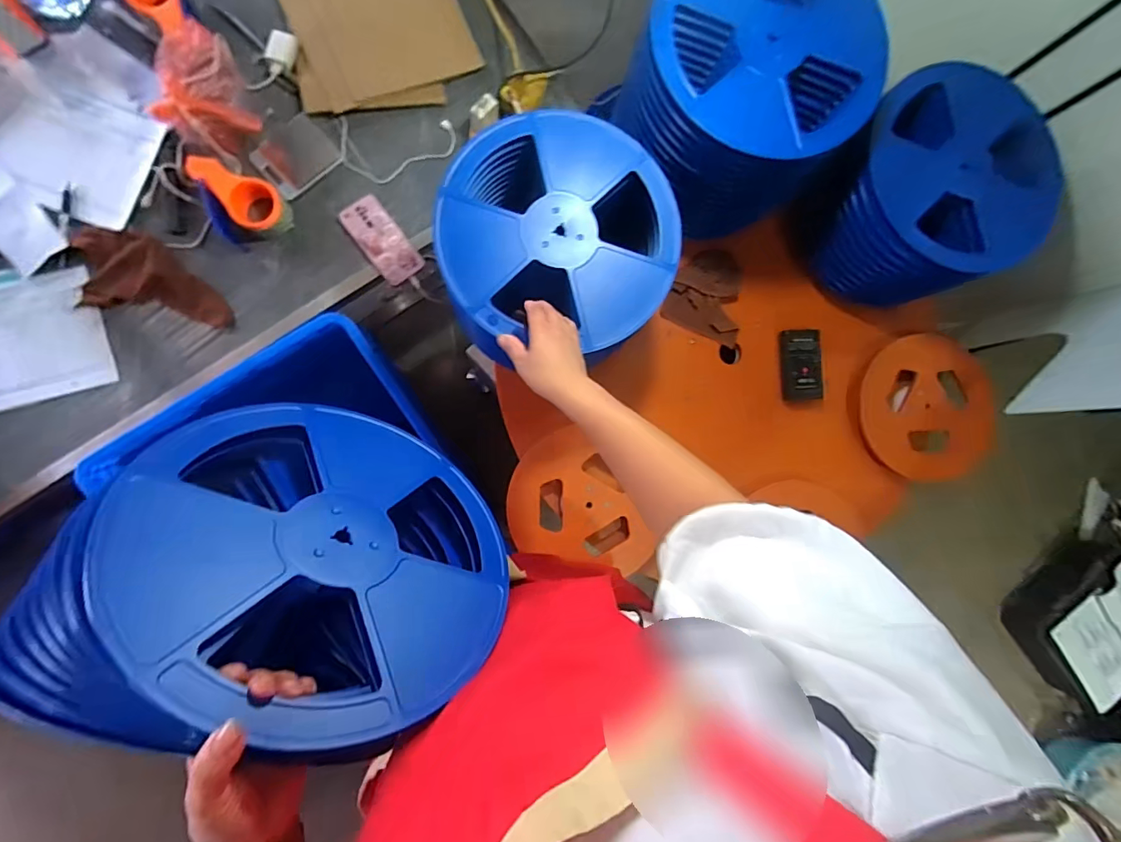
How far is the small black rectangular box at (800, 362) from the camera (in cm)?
92.3
